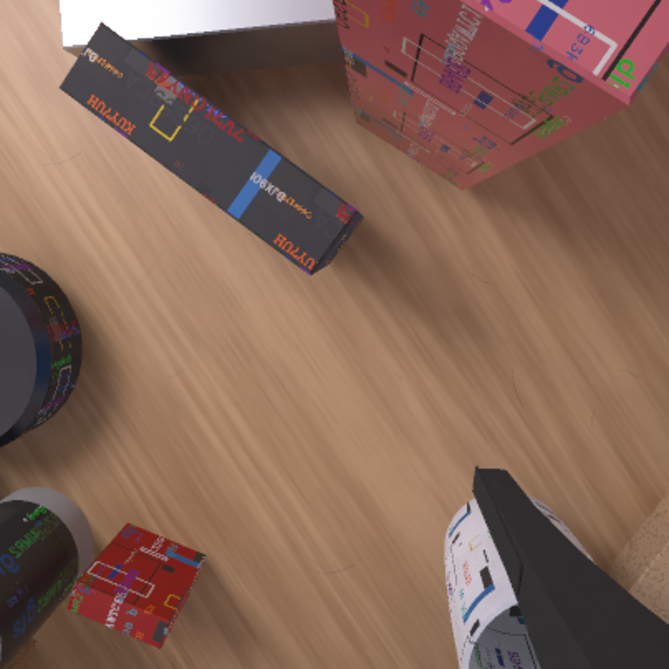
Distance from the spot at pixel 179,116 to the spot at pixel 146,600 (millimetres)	183
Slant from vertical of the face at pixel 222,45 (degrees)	0
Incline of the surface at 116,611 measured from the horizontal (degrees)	1
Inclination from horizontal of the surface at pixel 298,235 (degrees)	0
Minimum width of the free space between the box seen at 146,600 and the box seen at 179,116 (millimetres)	144
